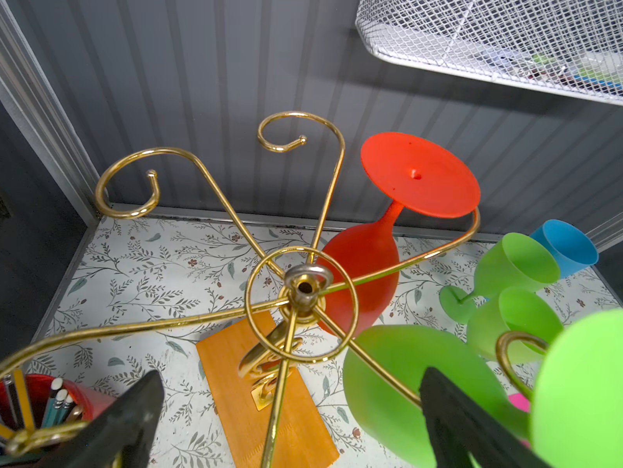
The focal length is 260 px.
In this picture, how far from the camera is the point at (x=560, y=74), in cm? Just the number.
30.1

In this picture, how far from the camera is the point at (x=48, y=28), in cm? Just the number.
30.3

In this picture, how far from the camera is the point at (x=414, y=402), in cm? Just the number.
14.2

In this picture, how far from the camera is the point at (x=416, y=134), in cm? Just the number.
47.1

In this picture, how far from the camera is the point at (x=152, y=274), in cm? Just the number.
44.1

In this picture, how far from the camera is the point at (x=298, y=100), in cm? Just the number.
40.5

